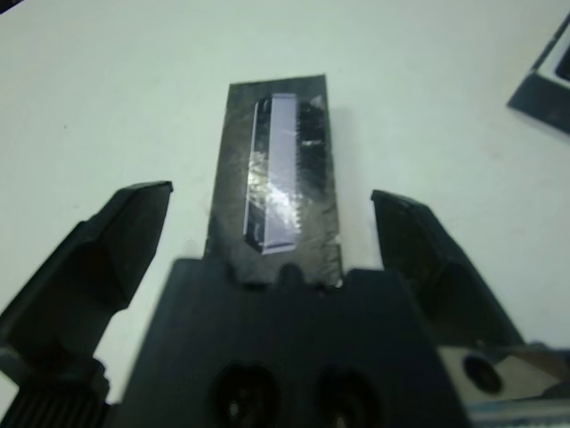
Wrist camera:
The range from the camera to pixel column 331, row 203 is 4.0 inches.
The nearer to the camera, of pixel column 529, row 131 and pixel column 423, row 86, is pixel column 529, row 131.
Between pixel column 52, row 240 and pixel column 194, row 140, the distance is 3.9 inches.
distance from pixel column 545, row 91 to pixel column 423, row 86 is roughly 2.3 inches
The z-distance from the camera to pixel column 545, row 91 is 4.9 inches.
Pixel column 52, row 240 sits 5.8 inches from the camera.
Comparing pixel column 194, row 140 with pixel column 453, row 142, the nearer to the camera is pixel column 453, row 142.
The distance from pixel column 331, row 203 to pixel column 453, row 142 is 3.6 inches.
